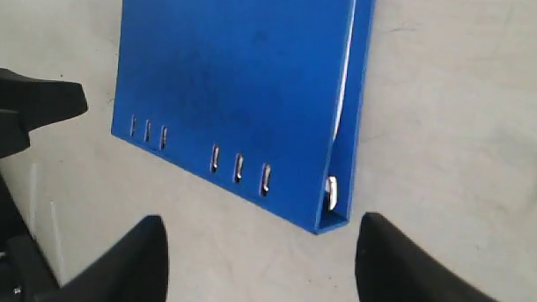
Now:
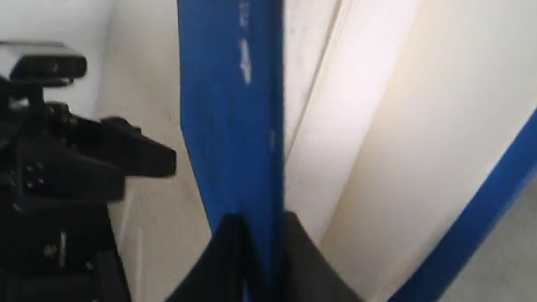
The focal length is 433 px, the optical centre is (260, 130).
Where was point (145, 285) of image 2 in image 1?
[69, 256]
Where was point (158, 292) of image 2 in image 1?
[84, 258]
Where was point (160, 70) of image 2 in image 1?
[44, 34]
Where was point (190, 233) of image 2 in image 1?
[108, 189]
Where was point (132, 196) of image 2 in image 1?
[36, 174]
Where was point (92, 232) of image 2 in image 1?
out of view
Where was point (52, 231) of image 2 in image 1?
out of view
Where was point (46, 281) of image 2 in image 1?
out of view
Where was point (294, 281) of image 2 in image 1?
on the gripper
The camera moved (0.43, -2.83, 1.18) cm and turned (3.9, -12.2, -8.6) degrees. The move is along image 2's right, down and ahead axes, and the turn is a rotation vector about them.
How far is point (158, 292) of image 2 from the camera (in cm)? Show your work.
Match in image 1: (84, 258)
Lens distortion: small
With the camera's turn undone = (84, 258) rotated by (-3.9, 12.2, 8.6) degrees = (164, 261)
Disparity in y = 261 - 292 = -31 px
Pixels from centre = 261 - 130 = 131 px
Depth = (focal length × move down - pixels from centre × move ahead) / disparity = (433 × (-2.83) - 131 × 1.18) / (-31) = (-1225.39 - 154.58) / (-31) = -1379.97 / (-31) = 44.5 cm
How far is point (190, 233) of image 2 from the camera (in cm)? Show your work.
Match in image 1: (108, 189)
Lens distortion: small
With the camera's turn undone = (108, 189) rotated by (-3.9, 12.2, 8.6) degrees = (196, 200)
Disparity in y = 200 - 233 = -33 px
Pixels from centre = 200 - 130 = 70 px
Depth = (focal length × move down - pixels from centre × move ahead) / disparity = (433 × (-2.83) - 70 × 1.18) / (-33) = (-1225.39 - 82.6) / (-33) = -1307.99 / (-33) = 39.6 cm
